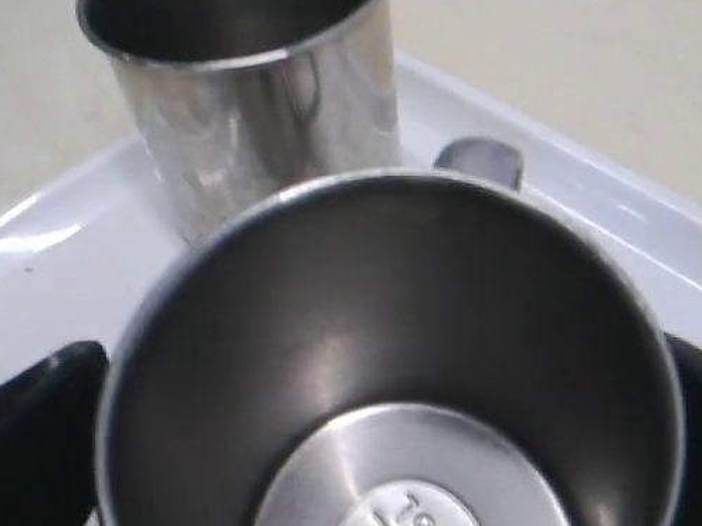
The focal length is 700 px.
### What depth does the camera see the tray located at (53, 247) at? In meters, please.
0.247 m.

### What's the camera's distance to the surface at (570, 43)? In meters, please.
0.305 m.

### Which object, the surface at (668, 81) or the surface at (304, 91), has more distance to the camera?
The surface at (668, 81).

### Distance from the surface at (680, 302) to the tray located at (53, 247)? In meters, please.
0.206 m.

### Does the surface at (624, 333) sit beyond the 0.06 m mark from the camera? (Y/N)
Y.

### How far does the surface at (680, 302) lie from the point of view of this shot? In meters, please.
0.210 m.

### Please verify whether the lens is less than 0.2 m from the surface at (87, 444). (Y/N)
Y.

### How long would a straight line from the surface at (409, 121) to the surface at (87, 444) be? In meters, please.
0.197 m.

